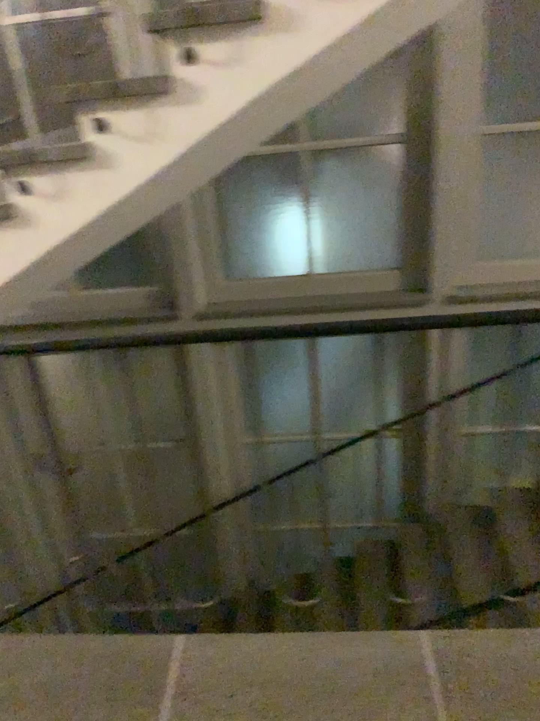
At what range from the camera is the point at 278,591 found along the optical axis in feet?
15.3

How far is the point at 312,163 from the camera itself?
12.5 ft

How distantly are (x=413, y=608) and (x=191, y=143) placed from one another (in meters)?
3.19

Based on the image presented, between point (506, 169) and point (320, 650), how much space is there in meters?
3.07

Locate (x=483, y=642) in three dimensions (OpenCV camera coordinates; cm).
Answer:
(57, 77, 160)

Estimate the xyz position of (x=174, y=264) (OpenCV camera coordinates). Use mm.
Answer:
(-629, -585, 4008)

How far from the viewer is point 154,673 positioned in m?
1.60

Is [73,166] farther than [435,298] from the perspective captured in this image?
No

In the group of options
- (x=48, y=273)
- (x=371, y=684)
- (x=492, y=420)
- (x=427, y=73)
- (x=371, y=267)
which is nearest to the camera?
(x=371, y=684)

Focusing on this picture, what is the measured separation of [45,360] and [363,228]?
95.3 inches

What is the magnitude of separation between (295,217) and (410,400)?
1575 mm

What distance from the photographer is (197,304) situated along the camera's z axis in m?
4.11

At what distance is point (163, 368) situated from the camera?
14.3 feet

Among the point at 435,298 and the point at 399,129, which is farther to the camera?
the point at 435,298

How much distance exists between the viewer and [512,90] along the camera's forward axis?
346 cm

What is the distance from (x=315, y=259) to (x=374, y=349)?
0.82m

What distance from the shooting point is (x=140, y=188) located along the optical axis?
1.99 m

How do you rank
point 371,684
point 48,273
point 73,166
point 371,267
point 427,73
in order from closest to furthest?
point 371,684 < point 73,166 < point 48,273 < point 427,73 < point 371,267

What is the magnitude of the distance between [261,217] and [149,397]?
1549 millimetres

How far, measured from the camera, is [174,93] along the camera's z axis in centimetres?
183

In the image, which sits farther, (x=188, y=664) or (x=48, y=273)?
(x=48, y=273)

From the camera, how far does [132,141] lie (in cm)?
190

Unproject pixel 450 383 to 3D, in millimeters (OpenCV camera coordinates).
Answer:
(1325, 222, 4395)
